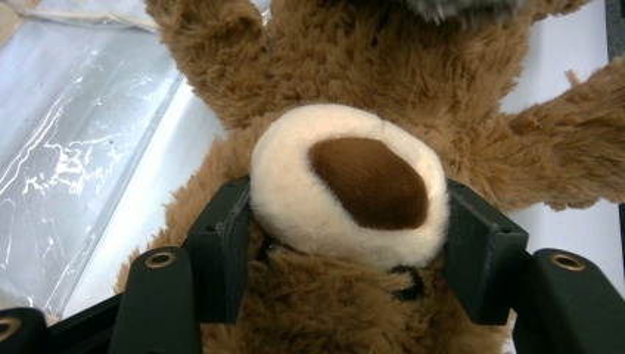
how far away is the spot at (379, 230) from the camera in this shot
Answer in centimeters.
8.7
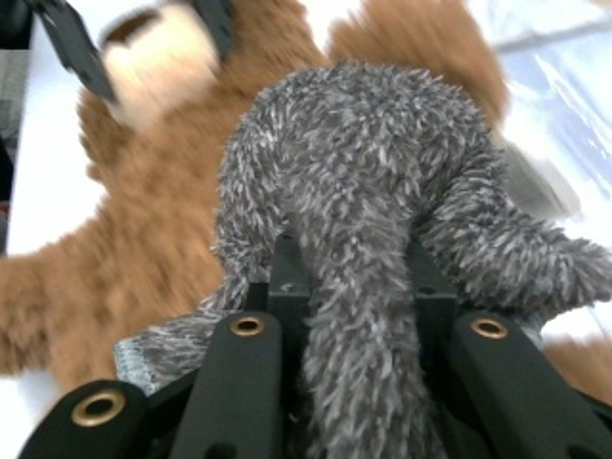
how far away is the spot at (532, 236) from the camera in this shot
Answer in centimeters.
9.3
